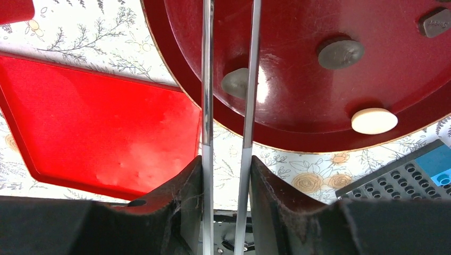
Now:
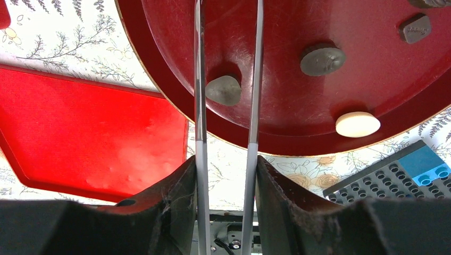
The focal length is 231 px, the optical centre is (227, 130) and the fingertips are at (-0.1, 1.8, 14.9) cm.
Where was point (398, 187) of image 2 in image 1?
[414, 188]
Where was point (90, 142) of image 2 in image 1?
[103, 136]
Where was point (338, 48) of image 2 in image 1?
[357, 41]
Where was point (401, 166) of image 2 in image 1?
[418, 165]
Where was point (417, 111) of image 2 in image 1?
[435, 108]
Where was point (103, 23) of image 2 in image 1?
[123, 15]
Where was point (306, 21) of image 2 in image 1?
[324, 14]
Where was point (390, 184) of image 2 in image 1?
[405, 185]
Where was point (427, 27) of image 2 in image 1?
[448, 21]
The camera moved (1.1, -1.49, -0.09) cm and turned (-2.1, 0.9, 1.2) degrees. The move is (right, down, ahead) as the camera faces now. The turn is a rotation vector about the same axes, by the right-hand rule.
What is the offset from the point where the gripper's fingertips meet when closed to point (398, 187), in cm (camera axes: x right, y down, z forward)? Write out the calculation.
In image 1: (414, 188)
Lens distortion: small
With the camera's turn undone = (414, 188) rotated by (2.1, -0.9, -1.2) degrees = (408, 175)
Disparity in y = 175 − 187 = -12 px
Pixels from centre = 175 − 130 = 45 px
Depth = (focal length × move down − pixels from centre × move ahead) / disparity = (231 × (-1.49) − 45 × (-0.09)) / (-12) = (-344.19 − (-4.05)) / (-12) = -340.14 / (-12) = 28.3 cm
Right of the camera ≈ 21.2 cm
Down from the camera ≈ 7.1 cm
From the fingertips = (right, down, depth) − fingertips = (21.2, 7.1, 28.3) − (-0.1, 1.8, 14.9) = (21.3, 5.3, 13.4) cm
Between the fingers? no
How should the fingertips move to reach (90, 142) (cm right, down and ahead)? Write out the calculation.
In image 1: (103, 136)
Lens distortion: small
With the camera's turn undone = (103, 136) rotated by (2.1, -0.9, -1.2) degrees = (98, 130)
Disparity in y = 130 − 142 = -12 px
Pixels from centre = 130 − 130 = 0 px
Depth = (focal length × move down − pixels from centre × move ahead) / disparity = (231 × (-1.49) − 0 × (-0.09)) / (-12) = (-344.19 − 0) / (-12) = -344.19 / (-12) = 28.7 cm
Right of the camera ≈ -17.2 cm
Down from the camera ≈ 1.6 cm
From the fingertips = (right, down, depth) − fingertips = (-17.2, 1.6, 28.7) − (-0.1, 1.8, 14.9) = (-17.1, -0.2, 13.8) cm
Between the fingers? no
